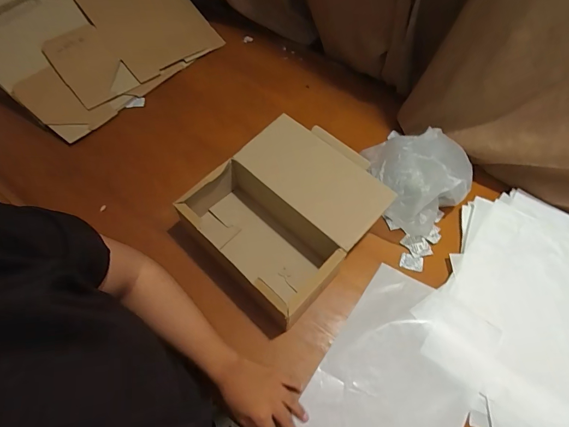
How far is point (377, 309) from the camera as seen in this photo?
0.579 metres

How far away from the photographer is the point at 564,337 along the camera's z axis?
549 mm

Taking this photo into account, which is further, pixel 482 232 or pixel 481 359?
pixel 482 232

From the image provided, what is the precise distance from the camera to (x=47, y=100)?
74.3 cm

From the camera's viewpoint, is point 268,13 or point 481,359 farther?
point 268,13

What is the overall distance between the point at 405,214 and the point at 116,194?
21.84 inches

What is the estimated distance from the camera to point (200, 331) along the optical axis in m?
0.451

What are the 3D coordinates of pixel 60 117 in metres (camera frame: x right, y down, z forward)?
(-0.483, -0.208, 0.743)

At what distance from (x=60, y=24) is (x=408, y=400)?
1.037m

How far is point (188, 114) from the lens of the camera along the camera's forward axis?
0.821m

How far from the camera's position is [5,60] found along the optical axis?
0.734 meters

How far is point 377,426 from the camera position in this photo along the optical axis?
502 millimetres

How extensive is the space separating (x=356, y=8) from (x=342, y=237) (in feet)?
2.388

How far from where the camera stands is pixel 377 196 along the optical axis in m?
0.580

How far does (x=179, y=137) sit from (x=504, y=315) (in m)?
0.719

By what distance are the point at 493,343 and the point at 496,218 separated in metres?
0.235

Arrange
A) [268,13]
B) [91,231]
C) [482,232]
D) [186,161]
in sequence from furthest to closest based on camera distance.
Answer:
[268,13], [186,161], [482,232], [91,231]

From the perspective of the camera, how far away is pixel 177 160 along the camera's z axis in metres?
0.740

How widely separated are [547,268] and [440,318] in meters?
0.222

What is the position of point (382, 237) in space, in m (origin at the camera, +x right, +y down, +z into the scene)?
(0.187, 0.046, 0.657)

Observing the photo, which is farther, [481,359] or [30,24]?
[30,24]

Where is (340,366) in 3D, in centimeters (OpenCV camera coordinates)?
(8.8, 24.1, 54.2)

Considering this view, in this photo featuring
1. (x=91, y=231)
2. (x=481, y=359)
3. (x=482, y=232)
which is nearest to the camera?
(x=91, y=231)
